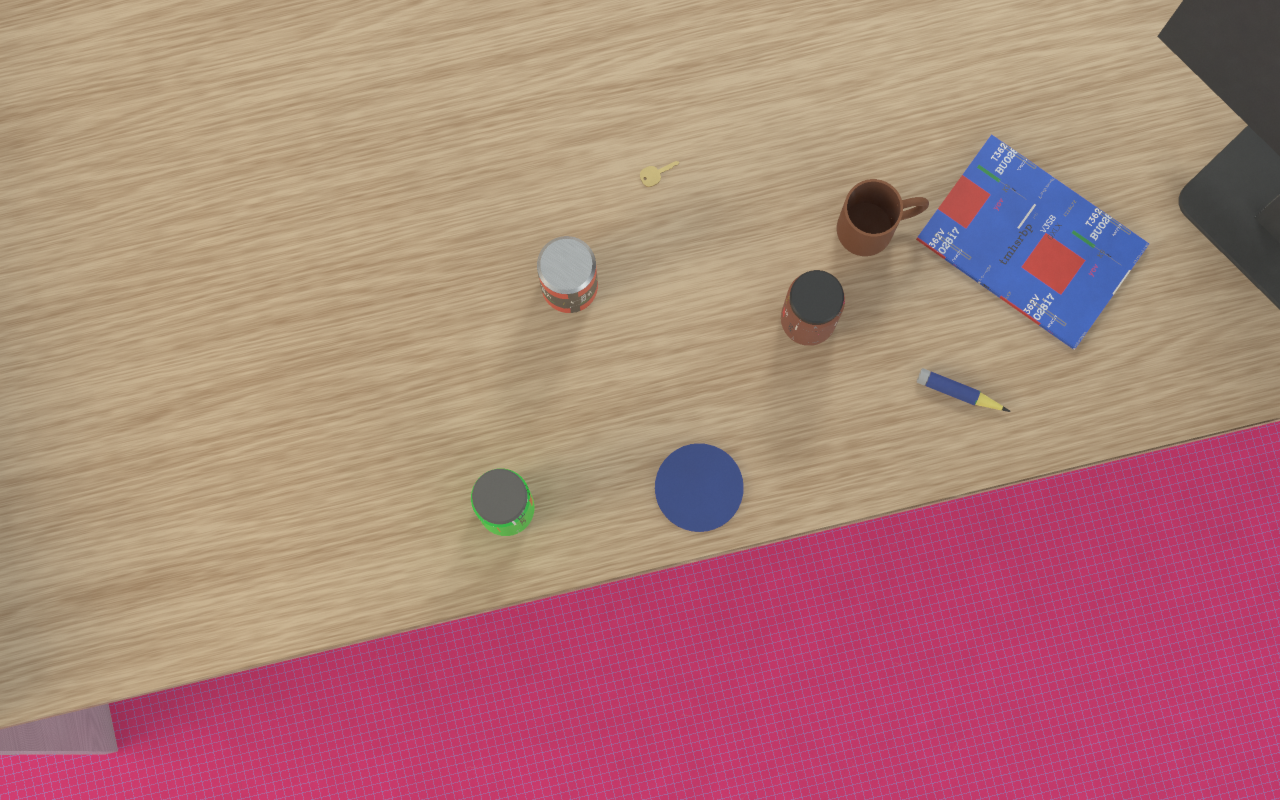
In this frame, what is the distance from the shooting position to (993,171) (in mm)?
2718

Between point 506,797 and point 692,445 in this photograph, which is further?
point 506,797

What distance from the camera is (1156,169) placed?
2.729 metres

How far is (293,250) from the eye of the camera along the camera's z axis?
2.715m

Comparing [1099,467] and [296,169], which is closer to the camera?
[296,169]

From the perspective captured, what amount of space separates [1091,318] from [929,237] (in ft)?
0.686

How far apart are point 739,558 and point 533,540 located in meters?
0.935

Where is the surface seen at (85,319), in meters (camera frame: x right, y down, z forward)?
(-0.645, -0.094, 2.703)

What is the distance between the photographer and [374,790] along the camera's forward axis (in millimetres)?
3502

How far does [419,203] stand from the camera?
2.723 meters

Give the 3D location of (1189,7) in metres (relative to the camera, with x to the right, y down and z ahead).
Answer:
(0.588, -0.420, 2.488)

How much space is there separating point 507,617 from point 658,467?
0.928 meters

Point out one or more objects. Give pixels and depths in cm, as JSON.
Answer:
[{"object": "book", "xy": [1032, 242], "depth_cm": 270.5}, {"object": "jar", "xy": [812, 307], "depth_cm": 256.6}]

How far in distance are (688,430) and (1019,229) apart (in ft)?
1.483

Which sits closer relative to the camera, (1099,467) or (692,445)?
(692,445)

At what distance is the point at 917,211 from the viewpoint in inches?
105.46

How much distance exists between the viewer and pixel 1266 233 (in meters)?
2.707

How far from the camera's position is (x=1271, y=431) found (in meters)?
3.582
